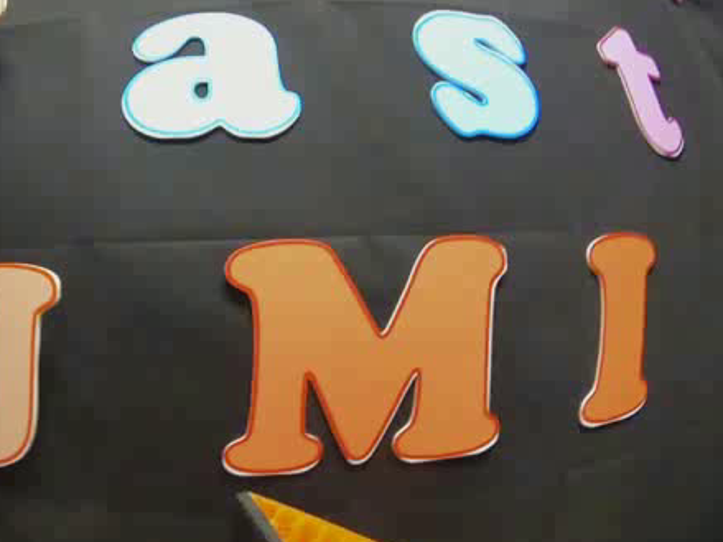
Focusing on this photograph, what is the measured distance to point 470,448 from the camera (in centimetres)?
63.8

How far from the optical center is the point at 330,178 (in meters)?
0.630

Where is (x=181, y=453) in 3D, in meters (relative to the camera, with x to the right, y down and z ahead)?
(-0.183, 0.232, 0.530)

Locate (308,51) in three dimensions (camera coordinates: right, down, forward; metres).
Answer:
(-0.044, -0.327, 0.659)

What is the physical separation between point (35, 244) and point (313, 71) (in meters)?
0.438

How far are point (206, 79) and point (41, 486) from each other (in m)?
0.612

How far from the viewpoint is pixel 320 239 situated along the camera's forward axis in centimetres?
60.8

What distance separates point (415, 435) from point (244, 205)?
0.366m

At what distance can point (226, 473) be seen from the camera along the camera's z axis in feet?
1.776

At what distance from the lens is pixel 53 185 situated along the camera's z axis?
1.769 feet

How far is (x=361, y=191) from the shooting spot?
63.6cm

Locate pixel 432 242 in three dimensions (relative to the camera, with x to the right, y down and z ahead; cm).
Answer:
(8.8, -3.6, 63.9)

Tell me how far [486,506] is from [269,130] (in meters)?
0.628

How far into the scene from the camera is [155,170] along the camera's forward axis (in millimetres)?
573

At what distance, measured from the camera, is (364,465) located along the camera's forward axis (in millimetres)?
591

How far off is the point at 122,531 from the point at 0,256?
410 mm

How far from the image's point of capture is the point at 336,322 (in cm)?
58.8

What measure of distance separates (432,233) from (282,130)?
0.748ft
